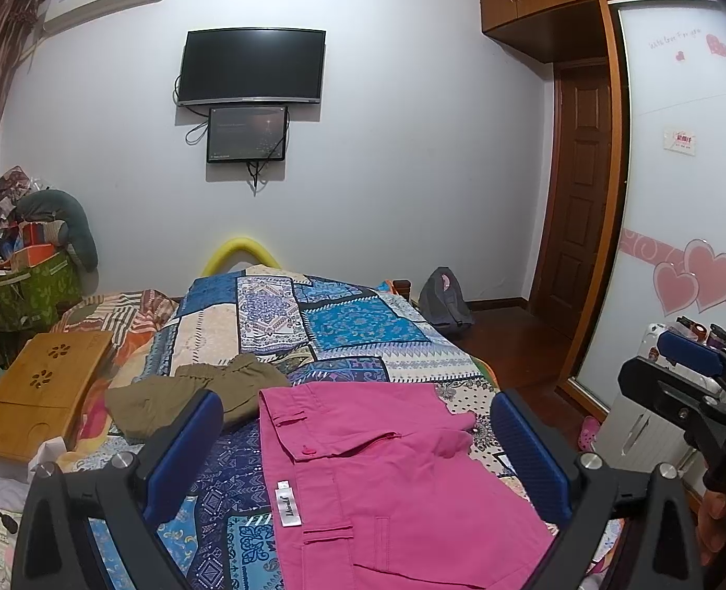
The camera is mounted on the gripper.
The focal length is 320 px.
Please tell me the depth of pixel (578, 105) as seen from the camera. Round it.
1.6 m
Between the patchwork quilt at (344, 325) and the pink pants at (386, 492), what's closest to the camera?
the pink pants
How far is pixel (387, 302) from me, looking through this camera? Round it.
0.9 m
Estimate how far from the lens pixel (234, 41) is. Round it.
1.1 m
What is the depth value of pixel (459, 283)? Round it.
2.2 m
